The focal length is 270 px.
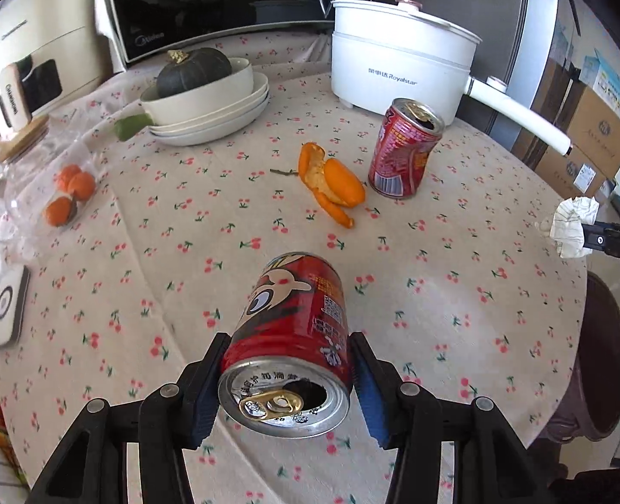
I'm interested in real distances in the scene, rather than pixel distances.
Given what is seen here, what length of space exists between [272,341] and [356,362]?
35 mm

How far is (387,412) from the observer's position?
6.3 cm

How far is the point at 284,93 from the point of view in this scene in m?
0.378

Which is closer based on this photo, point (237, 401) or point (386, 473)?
point (237, 401)

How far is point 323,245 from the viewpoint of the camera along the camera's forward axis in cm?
20.1

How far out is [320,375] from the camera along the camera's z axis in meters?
0.075

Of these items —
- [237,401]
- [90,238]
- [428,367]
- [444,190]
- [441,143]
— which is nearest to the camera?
[237,401]

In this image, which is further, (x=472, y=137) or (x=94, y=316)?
(x=472, y=137)

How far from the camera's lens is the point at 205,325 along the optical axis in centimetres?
15.8

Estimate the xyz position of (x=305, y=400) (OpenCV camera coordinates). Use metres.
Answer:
(-0.001, 0.049, 0.079)

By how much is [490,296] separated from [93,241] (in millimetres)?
355

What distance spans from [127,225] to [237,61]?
257 mm

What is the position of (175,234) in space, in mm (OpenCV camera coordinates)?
(-111, -16, 200)

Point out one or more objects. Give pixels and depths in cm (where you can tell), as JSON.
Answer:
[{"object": "red cartoon can", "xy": [294, 325], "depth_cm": 8.6}, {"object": "white electric pot", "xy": [398, 75], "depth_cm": 27.1}, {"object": "microwave", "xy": [212, 14]}, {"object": "dark bin", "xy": [596, 363]}, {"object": "plastic bag", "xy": [69, 192]}]

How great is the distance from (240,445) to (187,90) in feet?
1.105

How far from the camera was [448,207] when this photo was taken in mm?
231

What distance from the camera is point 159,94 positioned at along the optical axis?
250 millimetres

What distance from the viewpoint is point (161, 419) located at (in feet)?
0.172
